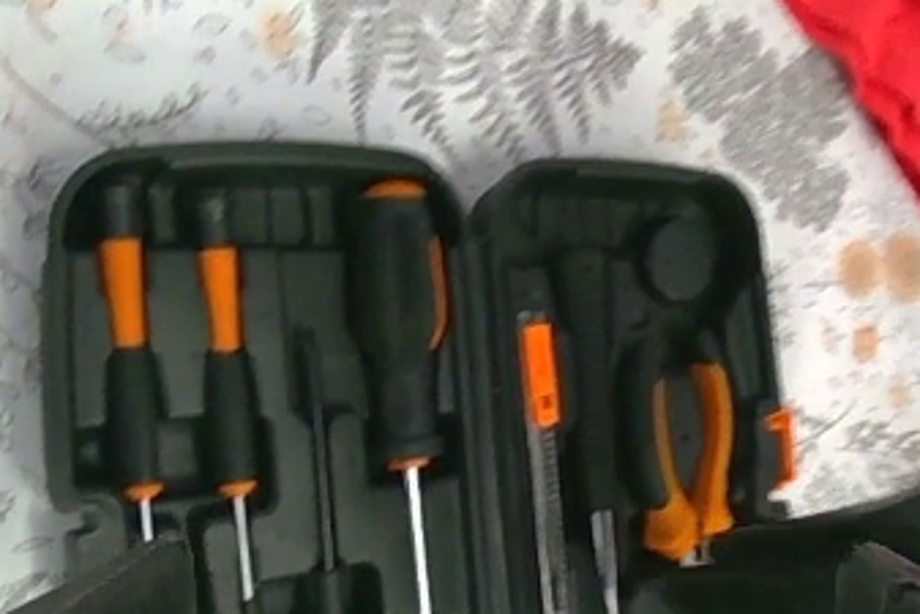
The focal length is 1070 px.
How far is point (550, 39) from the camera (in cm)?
43.5
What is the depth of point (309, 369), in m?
0.35
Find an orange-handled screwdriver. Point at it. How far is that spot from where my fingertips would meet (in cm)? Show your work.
Where the fingertips would meet: pixel (510, 563), depth ≈ 14.9 cm
Orange-handled screwdriver: pixel (132, 380), depth ≈ 31.5 cm
Forward = object depth - fingertip depth = 31.5 - 14.9 = 16.6 cm
Right of the fingertips ≈ -11.6 cm
Down from the fingertips ≈ -3.3 cm
Total distance = √(forward² + right² + down²) = √(16.6² + (-11.6)² + (-3.3)²) = 20.5 cm
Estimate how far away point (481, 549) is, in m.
0.39
